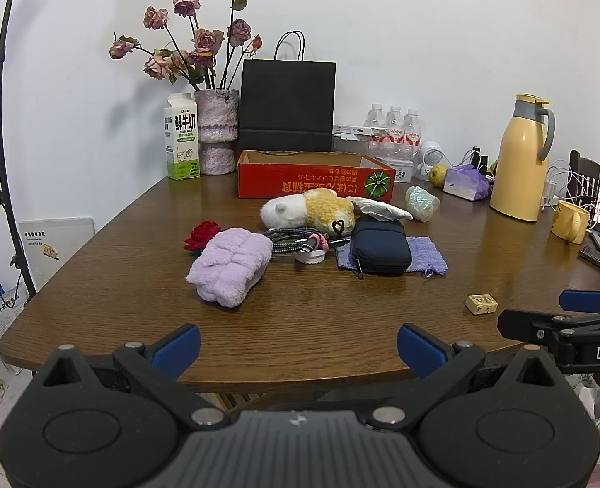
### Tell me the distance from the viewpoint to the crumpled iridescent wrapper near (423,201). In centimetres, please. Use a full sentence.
As far as I can tell, the crumpled iridescent wrapper near (423,201) is 50.7 cm from the camera.

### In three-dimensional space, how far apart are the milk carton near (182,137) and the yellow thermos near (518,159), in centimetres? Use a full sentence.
The milk carton near (182,137) and the yellow thermos near (518,159) sit about 82.8 cm from each other.

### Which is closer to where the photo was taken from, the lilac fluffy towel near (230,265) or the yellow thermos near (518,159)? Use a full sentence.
Between the lilac fluffy towel near (230,265) and the yellow thermos near (518,159), the lens is nearest to the lilac fluffy towel.

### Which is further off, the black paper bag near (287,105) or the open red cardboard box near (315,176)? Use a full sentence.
From the camera's viewpoint, the farther of the black paper bag near (287,105) and the open red cardboard box near (315,176) is the black paper bag.

